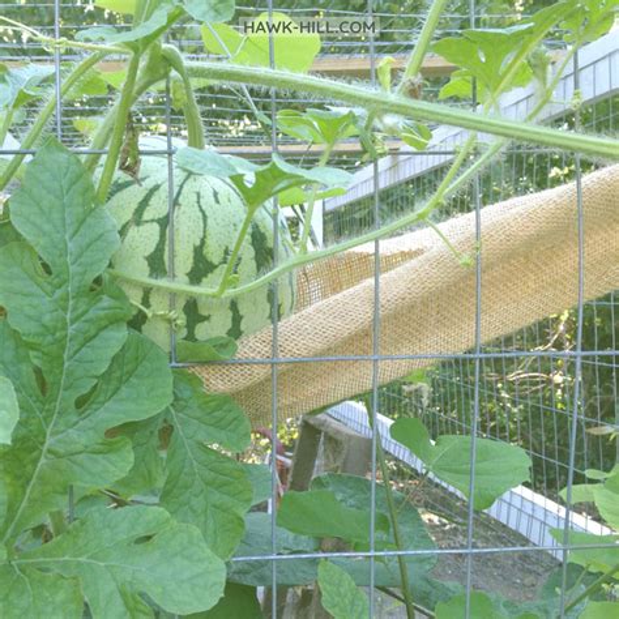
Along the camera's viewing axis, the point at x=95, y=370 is 64.9 cm out.
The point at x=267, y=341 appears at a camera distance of 73.7 cm.
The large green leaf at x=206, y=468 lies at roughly 67.5 cm from the camera.
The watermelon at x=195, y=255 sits 71.3 cm from the camera.
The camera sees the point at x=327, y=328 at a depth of 74.3 cm.
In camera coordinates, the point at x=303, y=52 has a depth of 76.5 cm.
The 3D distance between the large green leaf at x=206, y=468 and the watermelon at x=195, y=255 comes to 11.6 cm.
